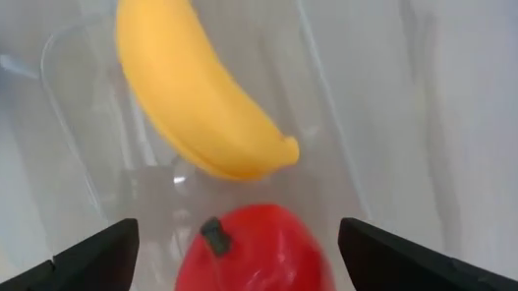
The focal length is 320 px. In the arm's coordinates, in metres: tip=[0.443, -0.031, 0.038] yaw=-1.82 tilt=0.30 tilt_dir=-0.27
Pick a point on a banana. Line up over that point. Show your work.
Banana: pixel (195, 93)
Where the gripper would land: (242, 235)
Error right in the image ≈ -0.016 m
Error up in the image ≈ 0.046 m
Image right, in the arm's axes = (cos(yaw), sin(yaw)) = (cos(-1.82), sin(-1.82)) = (-0.247, -0.969)
Image up, in the arm's axes = (-sin(yaw), cos(yaw)) = (0.969, -0.247)
Move = error right × image right + error up × image up = -0.016 × (-0.247, -0.969) + 0.046 × (0.969, -0.247) = (0.049, 0.004) m
Goal = tip + move = (0.443, -0.031) + (0.049, 0.004) = (0.492, -0.027) m
Distance to move = √(0.049² + 0.004²) = 0.049 m
Lined up before moving (within 0.02 m)? 0.049 ≥ 0.02, so no
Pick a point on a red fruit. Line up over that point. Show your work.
Red fruit: pixel (255, 277)
Where the gripper would land: (242, 235)
Error right in the image ≈ 0.001 m
Error up in the image ≈ -0.008 m
Image right, in the arm's axes = (cos(yaw), sin(yaw)) = (cos(-1.82), sin(-1.82)) = (-0.247, -0.969)
Image up, in the arm's axes = (-sin(yaw), cos(yaw)) = (0.969, -0.247)
Move = error right × image right + error up × image up = 0.001 × (-0.247, -0.969) + (-0.008) × (0.969, -0.247) = (-0.008, 0.001) m
Goal = tip + move = (0.443, -0.031) + (-0.008, 0.001) = (0.435, -0.030) m
Distance to move = √((-0.008)² + 0.001²) = 0.008 m
Lined up before moving (within 0.02 m)? 0.008 < 0.02, so yes
